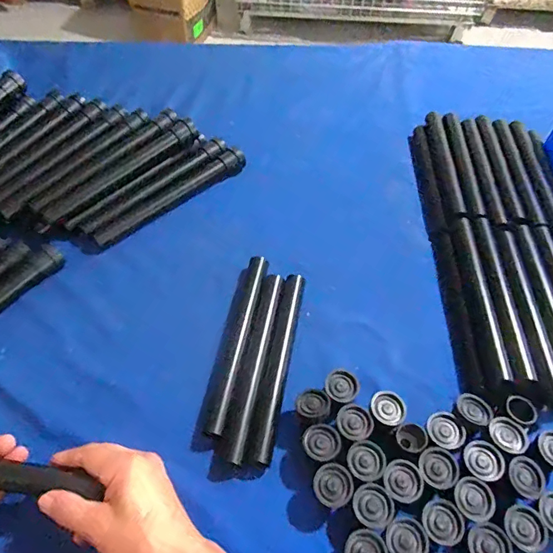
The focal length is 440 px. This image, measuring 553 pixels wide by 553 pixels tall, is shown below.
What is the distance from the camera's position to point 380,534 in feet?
1.22

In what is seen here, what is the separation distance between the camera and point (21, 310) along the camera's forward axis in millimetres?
521

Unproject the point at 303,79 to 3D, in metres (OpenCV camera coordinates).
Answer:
(0.051, -0.370, 0.821)

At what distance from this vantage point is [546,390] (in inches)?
17.16

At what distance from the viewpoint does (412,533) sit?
37.5 centimetres

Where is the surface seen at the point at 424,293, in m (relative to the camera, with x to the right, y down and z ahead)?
(0.186, 0.021, 0.547)

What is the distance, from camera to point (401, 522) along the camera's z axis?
0.38 meters

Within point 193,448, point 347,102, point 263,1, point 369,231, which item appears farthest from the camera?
point 263,1

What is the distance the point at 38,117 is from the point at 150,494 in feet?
1.92

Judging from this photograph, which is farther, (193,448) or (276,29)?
(276,29)

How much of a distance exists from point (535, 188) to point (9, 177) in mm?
730

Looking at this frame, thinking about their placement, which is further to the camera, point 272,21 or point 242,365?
point 272,21

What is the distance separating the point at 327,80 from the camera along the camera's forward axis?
0.83m

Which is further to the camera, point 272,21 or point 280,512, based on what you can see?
point 272,21

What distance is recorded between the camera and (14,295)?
52.7 centimetres

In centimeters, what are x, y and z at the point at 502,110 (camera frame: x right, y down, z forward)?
(40.0, -29.4, 77.3)

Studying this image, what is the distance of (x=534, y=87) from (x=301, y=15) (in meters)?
1.56

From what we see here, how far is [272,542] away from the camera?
0.40m

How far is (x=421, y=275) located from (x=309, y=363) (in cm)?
19.4

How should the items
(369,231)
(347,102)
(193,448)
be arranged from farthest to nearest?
(347,102) > (369,231) > (193,448)

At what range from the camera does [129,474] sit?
0.35 metres

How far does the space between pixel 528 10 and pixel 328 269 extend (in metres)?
2.38

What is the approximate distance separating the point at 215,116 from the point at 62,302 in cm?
41.1
